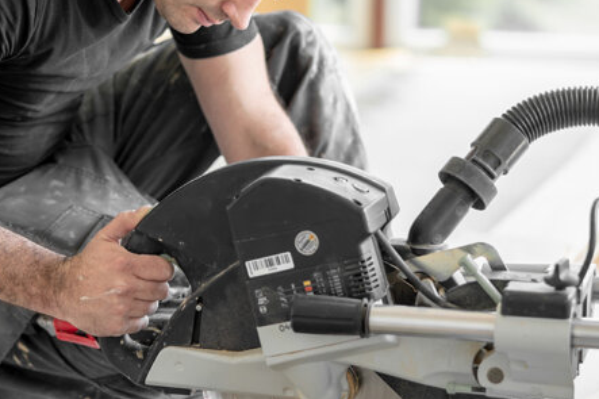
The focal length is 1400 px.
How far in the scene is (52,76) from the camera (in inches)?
77.2

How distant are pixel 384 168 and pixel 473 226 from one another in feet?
2.12

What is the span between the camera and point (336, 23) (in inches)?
251

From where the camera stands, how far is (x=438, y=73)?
554cm

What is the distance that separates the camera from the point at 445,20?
249 inches

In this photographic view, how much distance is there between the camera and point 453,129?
442 cm

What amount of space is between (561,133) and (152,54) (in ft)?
7.69

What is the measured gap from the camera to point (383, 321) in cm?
142

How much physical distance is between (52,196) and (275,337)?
0.65 metres

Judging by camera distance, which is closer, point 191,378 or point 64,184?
point 191,378

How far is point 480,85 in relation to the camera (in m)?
5.25

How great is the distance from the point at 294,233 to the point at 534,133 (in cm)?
31

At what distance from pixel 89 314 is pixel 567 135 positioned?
286 centimetres

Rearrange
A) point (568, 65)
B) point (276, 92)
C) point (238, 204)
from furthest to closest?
1. point (568, 65)
2. point (276, 92)
3. point (238, 204)

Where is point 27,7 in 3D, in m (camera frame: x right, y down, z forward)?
(-0.35, -0.24, 1.78)

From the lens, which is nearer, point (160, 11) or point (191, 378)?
point (191, 378)

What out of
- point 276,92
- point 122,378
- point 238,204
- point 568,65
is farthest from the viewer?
point 568,65

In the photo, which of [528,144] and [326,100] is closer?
[528,144]

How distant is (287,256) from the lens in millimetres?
1486

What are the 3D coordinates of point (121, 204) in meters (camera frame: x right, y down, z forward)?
(-0.27, 0.01, 2.10)

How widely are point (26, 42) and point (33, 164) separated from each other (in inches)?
12.5

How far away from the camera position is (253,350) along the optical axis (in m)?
1.56

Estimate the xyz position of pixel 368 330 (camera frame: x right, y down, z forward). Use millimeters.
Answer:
(71, 134, 1429)
